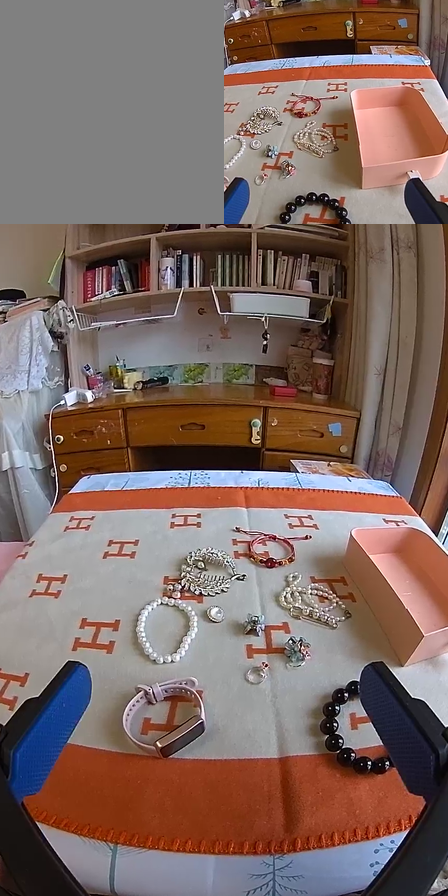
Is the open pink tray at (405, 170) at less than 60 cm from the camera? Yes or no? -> Yes.
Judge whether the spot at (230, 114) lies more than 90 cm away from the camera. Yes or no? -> No.
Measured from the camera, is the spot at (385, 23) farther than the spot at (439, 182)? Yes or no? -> Yes.
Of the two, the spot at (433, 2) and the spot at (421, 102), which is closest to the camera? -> spot at (421, 102)
